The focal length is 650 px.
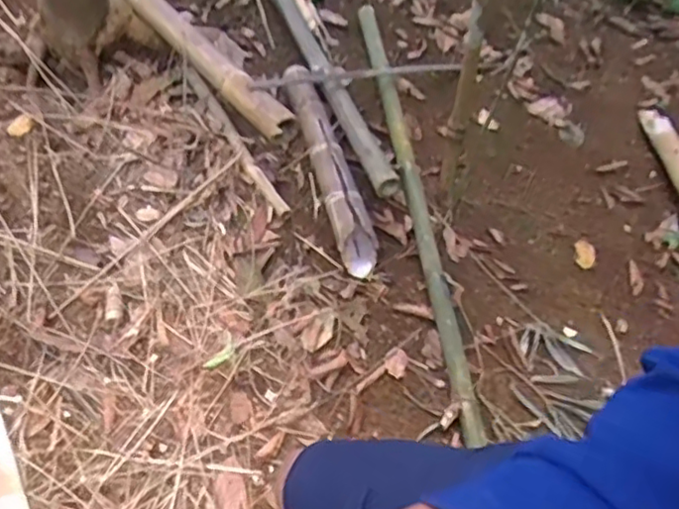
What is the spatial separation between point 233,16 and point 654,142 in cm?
155.8

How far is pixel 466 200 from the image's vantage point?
6.212 ft

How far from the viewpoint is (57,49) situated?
6.822ft

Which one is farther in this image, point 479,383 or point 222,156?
point 222,156

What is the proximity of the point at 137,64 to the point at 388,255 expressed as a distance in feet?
3.695

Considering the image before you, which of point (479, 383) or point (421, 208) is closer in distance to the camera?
point (479, 383)

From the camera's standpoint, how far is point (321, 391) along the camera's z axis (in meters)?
1.481

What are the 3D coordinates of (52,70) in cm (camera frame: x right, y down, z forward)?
(-93.7, -59.9, 208.0)

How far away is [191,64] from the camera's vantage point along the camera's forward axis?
6.775 feet

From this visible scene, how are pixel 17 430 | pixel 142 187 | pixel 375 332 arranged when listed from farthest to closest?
pixel 142 187
pixel 375 332
pixel 17 430

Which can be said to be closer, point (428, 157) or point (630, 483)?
point (630, 483)

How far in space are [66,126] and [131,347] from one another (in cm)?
87.7

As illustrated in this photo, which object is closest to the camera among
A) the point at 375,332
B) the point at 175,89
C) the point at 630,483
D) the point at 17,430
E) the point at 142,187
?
the point at 630,483

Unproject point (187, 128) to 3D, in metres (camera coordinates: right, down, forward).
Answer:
(-0.470, -0.391, 1.989)

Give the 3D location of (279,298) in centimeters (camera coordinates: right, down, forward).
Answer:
(-15.3, 11.1, 163.1)

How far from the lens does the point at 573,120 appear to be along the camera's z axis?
7.561 ft

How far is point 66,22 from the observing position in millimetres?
2044

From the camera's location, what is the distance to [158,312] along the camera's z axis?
158.3 cm

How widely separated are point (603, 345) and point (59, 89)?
1.796 m

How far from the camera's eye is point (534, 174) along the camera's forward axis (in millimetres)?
2025

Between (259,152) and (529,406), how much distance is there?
1049 mm

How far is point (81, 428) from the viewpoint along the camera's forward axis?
1407 mm

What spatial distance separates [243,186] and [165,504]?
888mm
